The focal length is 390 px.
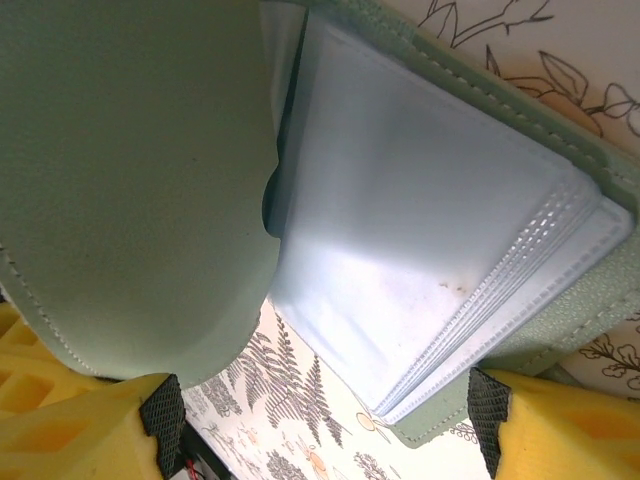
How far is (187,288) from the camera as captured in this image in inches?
3.81

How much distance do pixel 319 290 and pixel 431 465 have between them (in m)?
0.069

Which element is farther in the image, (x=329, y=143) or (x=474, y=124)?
(x=329, y=143)

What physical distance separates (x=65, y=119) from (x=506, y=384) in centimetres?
9.3

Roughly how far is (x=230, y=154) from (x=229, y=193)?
1.0 cm

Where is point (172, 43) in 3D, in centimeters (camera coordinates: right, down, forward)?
(-2.7, -3.6, 7.1)

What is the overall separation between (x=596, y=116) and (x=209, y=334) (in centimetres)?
10.2

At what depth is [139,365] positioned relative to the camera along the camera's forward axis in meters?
0.095

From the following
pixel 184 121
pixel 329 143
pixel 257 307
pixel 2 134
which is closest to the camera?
pixel 2 134

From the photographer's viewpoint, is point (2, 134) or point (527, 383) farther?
point (527, 383)

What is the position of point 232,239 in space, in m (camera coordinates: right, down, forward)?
(-0.025, 0.000, 0.106)

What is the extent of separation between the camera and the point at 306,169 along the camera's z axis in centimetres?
11.0

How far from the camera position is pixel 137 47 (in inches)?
2.59

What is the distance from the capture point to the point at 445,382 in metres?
0.103

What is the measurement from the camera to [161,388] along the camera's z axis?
0.082 metres

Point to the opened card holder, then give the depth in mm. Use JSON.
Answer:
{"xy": [560, 330], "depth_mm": 77}

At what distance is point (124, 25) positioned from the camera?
0.206 feet

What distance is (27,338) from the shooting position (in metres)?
0.116
